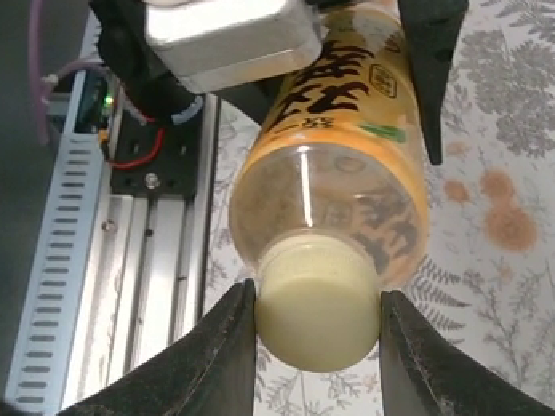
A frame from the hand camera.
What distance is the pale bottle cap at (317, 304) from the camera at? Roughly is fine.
Depth: 14 cm.
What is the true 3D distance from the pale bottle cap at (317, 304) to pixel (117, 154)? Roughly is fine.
My estimate is 44 cm.
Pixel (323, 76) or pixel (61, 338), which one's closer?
That would be pixel (323, 76).
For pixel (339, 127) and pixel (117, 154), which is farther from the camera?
The more distant is pixel (117, 154).
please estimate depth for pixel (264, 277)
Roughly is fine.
Somewhere near 14 cm.
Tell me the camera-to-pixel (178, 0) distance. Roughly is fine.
Looks like 16 cm.
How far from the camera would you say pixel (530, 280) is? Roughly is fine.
Roughly 50 cm from the viewpoint.
